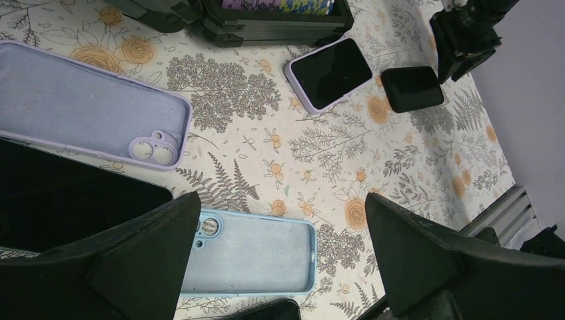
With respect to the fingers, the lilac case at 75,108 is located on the left.
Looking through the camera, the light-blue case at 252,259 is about 282 mm away.
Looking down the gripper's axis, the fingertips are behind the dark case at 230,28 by 203 mm.
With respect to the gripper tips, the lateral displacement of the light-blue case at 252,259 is 29 mm to the left.
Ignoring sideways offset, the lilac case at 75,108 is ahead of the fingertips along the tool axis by 104 mm.
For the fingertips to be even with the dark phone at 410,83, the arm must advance 338 mm.
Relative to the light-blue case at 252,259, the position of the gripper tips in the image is higher.
